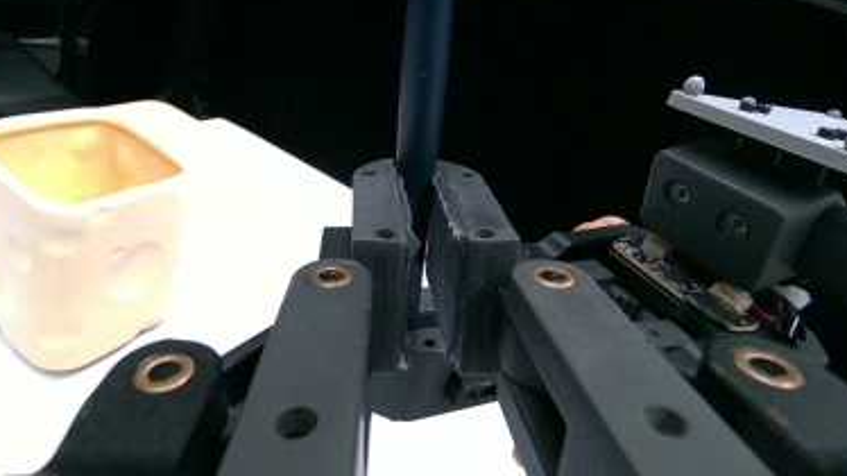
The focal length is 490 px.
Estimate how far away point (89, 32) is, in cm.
93.5
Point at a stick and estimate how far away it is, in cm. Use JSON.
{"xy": [426, 69], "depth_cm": 9.9}
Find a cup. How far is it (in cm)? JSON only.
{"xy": [71, 239], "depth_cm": 20.7}
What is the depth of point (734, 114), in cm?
13.6
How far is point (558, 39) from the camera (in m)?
0.707
